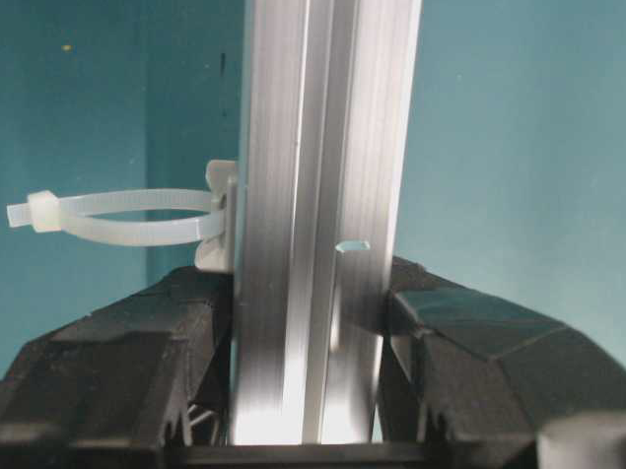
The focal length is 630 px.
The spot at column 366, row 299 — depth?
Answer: Approximately 4.7 inches.
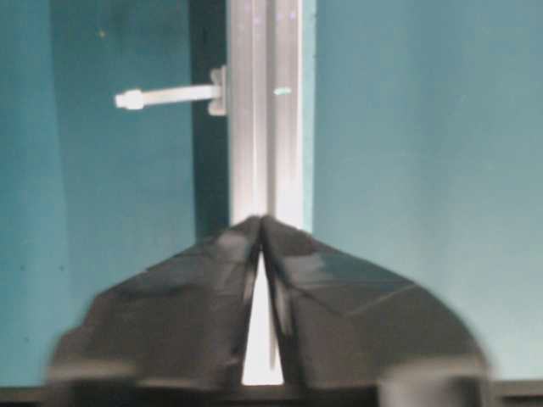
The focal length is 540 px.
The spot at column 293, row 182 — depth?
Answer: Approximately 8.7 inches.
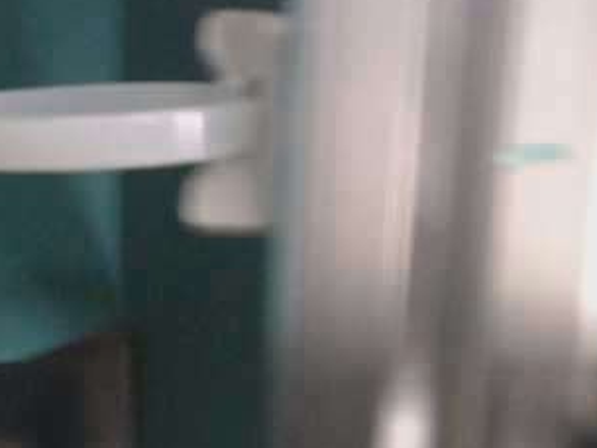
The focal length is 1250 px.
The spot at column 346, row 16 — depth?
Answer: Approximately 4.3 inches.
